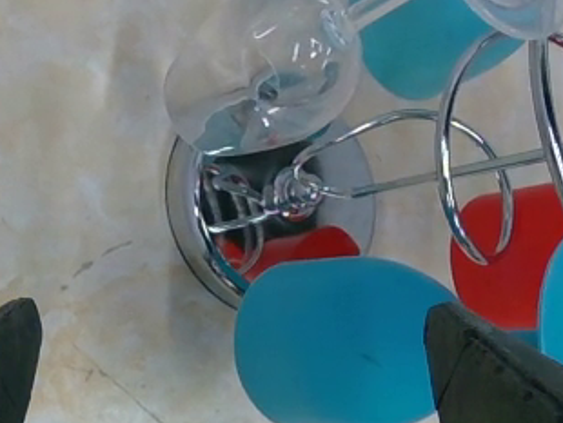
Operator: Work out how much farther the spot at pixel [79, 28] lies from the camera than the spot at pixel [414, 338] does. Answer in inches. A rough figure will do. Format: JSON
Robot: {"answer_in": 5}
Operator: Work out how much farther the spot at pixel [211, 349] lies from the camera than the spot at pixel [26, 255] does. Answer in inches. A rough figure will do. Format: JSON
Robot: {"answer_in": 2}
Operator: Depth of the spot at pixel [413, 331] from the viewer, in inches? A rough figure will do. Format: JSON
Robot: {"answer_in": 10}
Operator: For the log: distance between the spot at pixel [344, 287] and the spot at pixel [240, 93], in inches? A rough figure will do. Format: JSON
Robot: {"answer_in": 4}
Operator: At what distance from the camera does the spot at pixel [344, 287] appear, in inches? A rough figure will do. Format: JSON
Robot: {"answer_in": 11}
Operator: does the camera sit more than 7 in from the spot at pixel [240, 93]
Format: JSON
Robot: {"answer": true}
